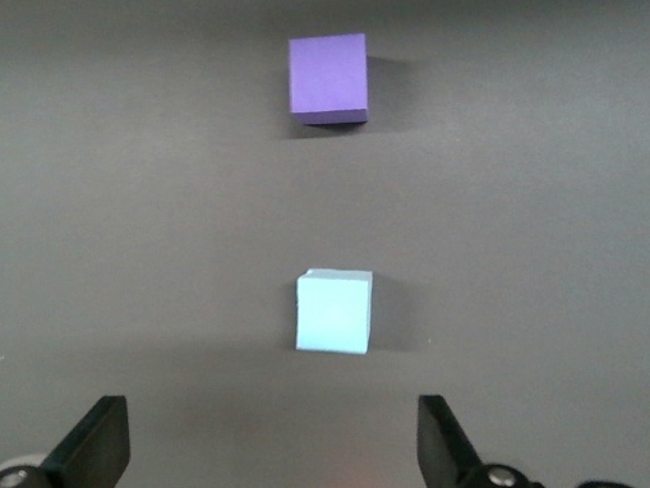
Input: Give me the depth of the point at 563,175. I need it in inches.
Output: 17.0 inches
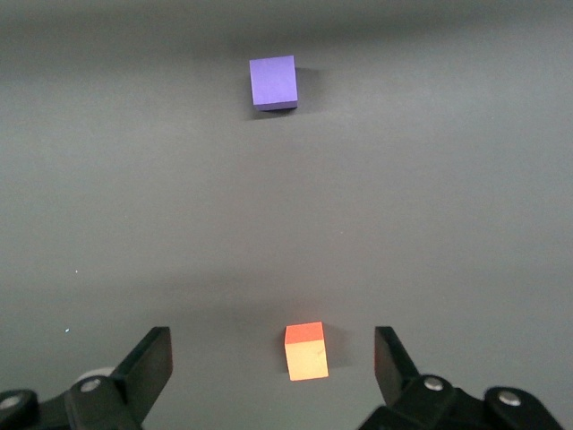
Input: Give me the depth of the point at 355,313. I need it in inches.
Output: 22.6 inches
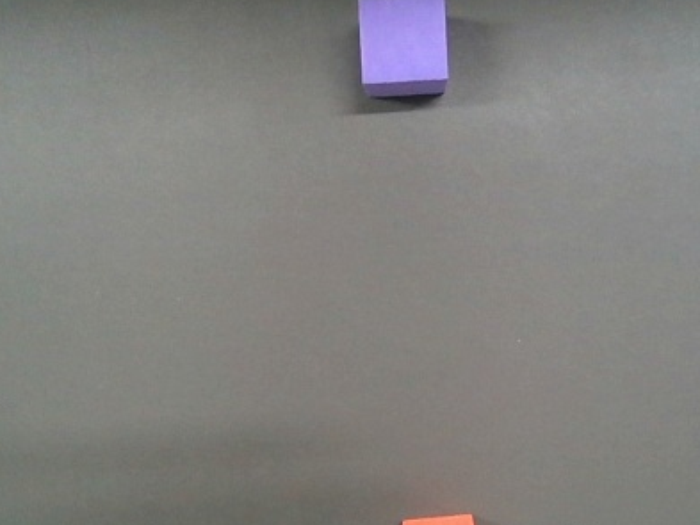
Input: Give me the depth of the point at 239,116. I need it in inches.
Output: 22.2 inches
